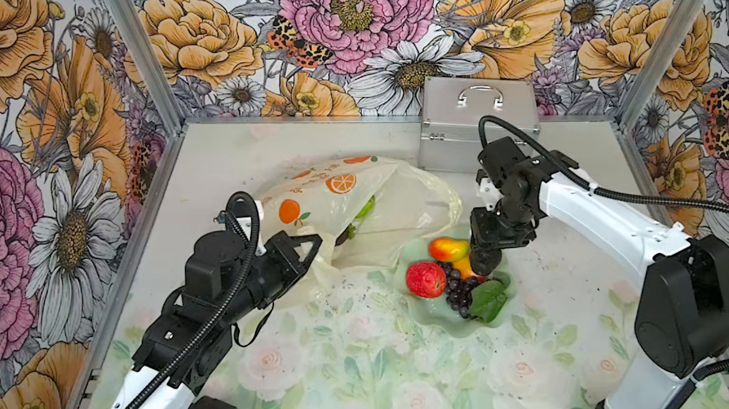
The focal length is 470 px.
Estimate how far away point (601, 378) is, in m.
0.832
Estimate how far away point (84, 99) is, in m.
0.906
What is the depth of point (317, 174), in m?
0.919
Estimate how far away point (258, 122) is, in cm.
127.6
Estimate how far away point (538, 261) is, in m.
0.981
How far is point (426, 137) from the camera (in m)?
1.052
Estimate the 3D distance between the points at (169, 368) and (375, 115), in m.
0.902
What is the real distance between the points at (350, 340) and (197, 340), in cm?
43.1
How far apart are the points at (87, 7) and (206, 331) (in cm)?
75.7
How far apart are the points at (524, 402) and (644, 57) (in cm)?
84.6
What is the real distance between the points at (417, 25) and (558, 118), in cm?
50.1
